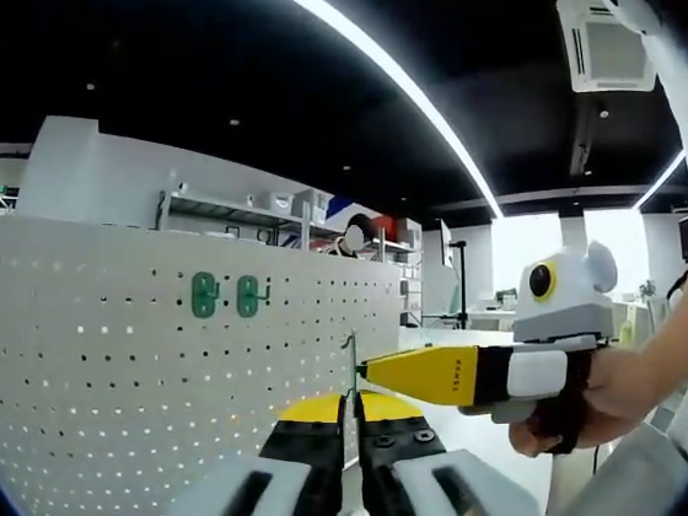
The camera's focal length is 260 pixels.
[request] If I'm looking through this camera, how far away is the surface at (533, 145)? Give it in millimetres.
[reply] 2705 mm
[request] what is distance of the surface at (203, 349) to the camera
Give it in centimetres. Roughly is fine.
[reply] 22 cm
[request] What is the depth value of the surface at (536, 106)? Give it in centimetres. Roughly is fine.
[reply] 197 cm
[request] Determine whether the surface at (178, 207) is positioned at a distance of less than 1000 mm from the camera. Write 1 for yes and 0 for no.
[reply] 0
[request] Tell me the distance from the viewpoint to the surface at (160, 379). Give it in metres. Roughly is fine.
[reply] 0.18 m
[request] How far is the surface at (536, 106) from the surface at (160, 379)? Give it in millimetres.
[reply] 3501 mm
